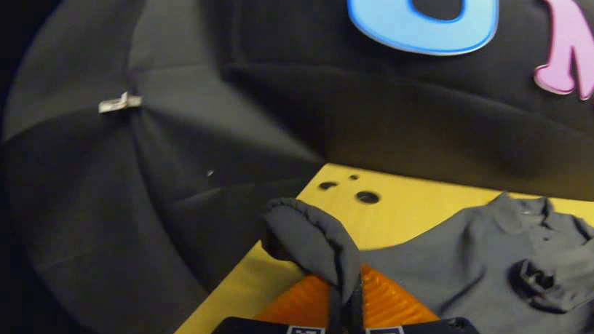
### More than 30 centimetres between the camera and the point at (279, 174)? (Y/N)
Y

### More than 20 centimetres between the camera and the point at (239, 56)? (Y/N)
Y

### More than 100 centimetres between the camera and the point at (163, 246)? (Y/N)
N

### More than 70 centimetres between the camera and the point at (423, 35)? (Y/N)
N

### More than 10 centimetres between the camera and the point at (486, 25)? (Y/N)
Y

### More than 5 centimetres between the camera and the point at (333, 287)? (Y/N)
Y

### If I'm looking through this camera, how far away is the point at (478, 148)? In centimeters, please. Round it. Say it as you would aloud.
forty centimetres

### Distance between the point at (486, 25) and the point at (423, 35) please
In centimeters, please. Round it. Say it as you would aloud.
thirteen centimetres

